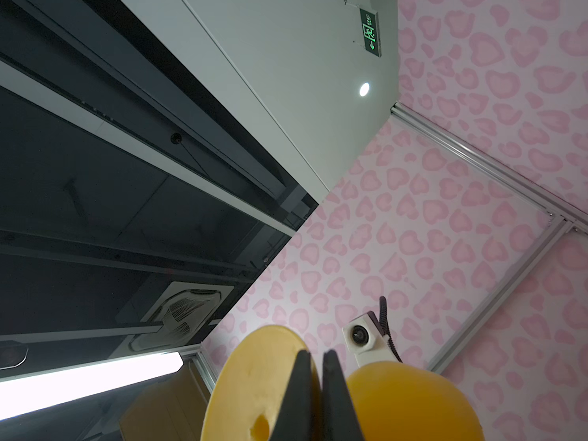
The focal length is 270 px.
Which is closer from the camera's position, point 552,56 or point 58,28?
point 552,56

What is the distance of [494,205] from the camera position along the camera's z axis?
2.287ft

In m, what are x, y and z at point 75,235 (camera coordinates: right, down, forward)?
(-1.720, 0.108, 2.240)

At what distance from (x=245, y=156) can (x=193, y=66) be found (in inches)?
50.22

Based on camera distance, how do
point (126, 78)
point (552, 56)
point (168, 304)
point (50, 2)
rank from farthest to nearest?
point (168, 304) > point (126, 78) > point (50, 2) > point (552, 56)

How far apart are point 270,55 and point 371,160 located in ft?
4.093

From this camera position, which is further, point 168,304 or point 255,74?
point 168,304

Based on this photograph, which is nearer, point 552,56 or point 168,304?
point 552,56

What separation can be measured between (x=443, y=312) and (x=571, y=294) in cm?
29.2

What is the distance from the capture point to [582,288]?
584mm

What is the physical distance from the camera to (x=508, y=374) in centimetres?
61.0

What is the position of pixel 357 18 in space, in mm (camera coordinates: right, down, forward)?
(491, -1439, 1951)

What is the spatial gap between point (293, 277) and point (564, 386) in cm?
72.6

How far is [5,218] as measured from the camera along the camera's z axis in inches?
81.69

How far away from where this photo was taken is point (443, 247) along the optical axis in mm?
730

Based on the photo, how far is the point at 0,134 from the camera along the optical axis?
1875 mm

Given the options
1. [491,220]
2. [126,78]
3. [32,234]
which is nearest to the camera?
[491,220]

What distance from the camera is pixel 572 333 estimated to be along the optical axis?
0.576m

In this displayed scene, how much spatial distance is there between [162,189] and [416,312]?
8.981 ft

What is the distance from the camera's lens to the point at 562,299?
23.47 inches

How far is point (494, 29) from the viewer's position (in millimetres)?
456

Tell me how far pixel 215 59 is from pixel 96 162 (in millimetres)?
1450

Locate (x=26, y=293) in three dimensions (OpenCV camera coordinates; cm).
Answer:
(-209.9, 53.7, 226.4)
